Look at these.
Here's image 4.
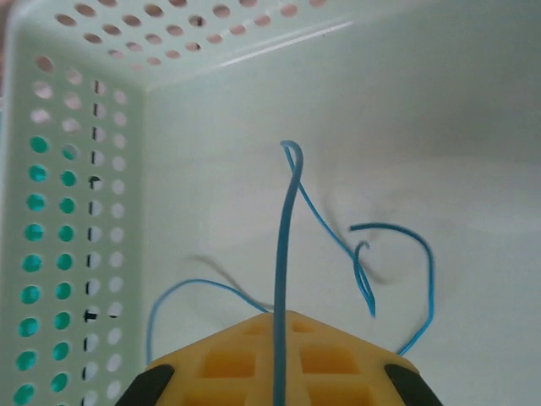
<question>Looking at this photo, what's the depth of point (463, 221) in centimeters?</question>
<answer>about 14.0 centimeters</answer>
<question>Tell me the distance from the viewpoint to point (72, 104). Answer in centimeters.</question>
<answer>about 18.6 centimeters</answer>
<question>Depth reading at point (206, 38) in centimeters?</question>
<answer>about 17.5 centimeters</answer>
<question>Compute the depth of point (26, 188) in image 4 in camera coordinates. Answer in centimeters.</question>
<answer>about 16.1 centimeters</answer>
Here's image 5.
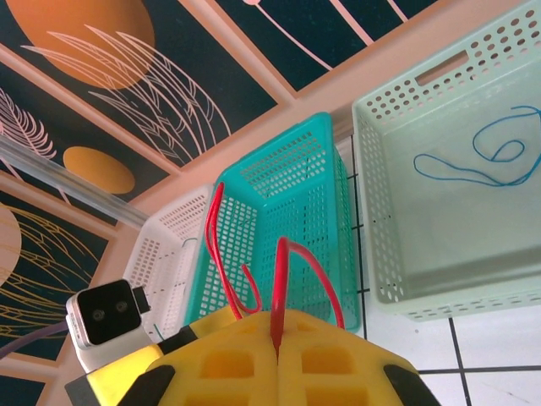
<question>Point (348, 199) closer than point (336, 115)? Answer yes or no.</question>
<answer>yes</answer>
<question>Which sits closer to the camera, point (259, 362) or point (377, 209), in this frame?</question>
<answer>point (259, 362)</answer>
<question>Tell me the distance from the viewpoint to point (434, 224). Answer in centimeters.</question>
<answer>about 41.2 centimeters</answer>
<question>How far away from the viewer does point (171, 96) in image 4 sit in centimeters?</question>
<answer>about 21.7 centimeters</answer>
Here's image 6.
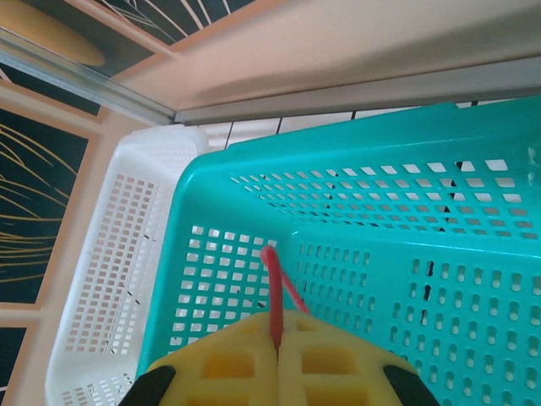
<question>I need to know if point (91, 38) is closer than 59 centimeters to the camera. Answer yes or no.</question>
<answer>yes</answer>
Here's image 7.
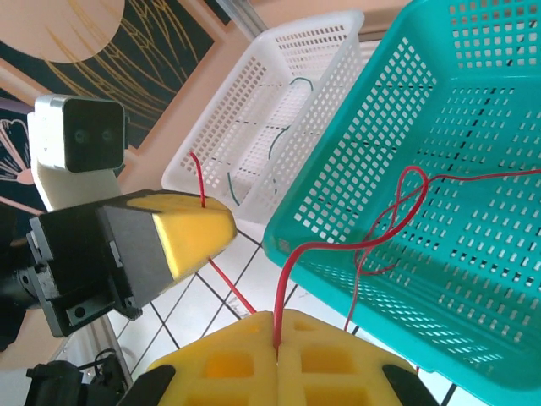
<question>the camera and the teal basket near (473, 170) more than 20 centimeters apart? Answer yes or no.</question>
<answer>yes</answer>
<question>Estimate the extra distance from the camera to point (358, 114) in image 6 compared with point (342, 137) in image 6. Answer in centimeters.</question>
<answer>about 15.3 centimeters</answer>
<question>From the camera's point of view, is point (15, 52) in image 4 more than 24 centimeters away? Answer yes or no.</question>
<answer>no</answer>
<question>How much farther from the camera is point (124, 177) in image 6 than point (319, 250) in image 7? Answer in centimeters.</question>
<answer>9.3 centimeters</answer>
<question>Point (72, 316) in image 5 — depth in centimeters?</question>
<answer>about 23.7 centimeters</answer>
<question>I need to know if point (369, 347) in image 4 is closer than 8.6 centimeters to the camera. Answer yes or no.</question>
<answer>yes</answer>
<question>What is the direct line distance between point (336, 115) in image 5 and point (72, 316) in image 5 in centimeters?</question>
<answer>about 52.6 centimeters</answer>
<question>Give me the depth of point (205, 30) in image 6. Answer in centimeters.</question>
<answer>about 31.6 centimeters</answer>
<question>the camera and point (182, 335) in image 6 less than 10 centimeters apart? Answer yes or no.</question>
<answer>no</answer>
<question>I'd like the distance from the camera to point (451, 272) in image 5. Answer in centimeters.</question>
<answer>about 37.0 centimeters</answer>
